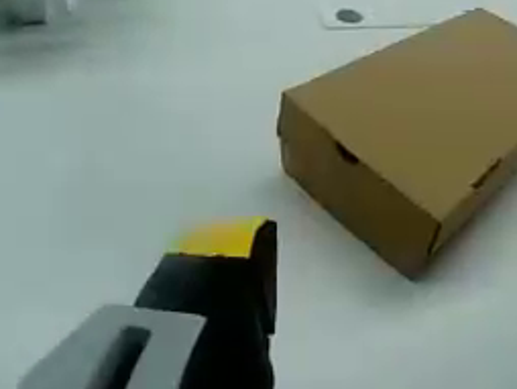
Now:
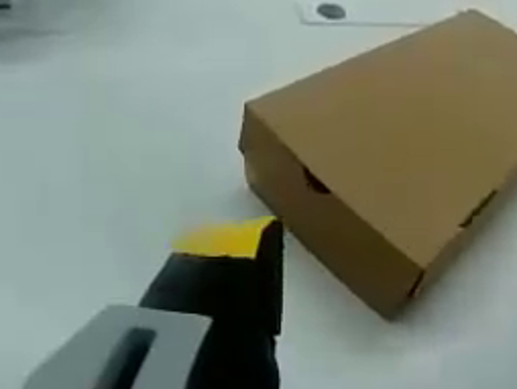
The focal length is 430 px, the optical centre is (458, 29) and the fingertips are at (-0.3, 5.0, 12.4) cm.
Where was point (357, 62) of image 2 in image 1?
[377, 56]
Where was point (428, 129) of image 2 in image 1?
[442, 109]
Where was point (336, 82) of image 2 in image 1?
[362, 72]
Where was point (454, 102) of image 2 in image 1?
[465, 87]
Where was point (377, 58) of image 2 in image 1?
[394, 52]
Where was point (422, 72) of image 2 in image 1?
[435, 62]
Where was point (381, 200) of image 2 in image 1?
[403, 166]
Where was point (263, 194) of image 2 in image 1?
[295, 172]
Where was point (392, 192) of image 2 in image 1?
[412, 160]
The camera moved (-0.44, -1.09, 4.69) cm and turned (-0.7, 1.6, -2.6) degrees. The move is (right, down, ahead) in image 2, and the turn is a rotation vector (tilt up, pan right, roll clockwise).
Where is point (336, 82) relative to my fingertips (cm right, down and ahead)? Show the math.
Same point in image 1: (362, 72)
Lens distortion: small
Without the rotation = (362, 72) rotated by (0.7, -1.6, 2.6) degrees = (348, 62)
Parallax in y = 62 - 82 = -20 px
Pixels from centre = 62 - 29 = 33 px
Depth = (focal length * move down - pixels from centre * move ahead) / parallax = (430 * (-1.09) - 33 * 4.69) / (-20) = (-468.7 - 154.77) / (-20) = -623.47 / (-20) = 31.2 cm
Right of the camera ~ -9.2 cm
Down from the camera ~ 4.0 cm
Offset = (right, down, depth) - fingertips = (-9.2, 4.0, 31.2) - (-0.3, 5.0, 12.4) = (-8.9, -1.0, 18.8) cm
Between the fingers? no
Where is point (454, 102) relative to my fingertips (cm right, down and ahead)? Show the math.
Same point in image 1: (465, 87)
Lens distortion: too large to triangulate
Depth ~ 33.0 cm
Right of the camera = (x - centre x) * depth / focal length = (454 - 458) * 33.0 / 430 = -0.3 cm
Down from the camera = (y - centre y) * depth / focal length = (102 - 29) * 33.0 / 430 = 5.6 cm
Offset = (right, down, depth) - fingertips = (-0.3, 5.6, 33.0) - (-0.3, 5.0, 12.4) = (0.0, 0.6, 20.6) cm
Between the fingers? no
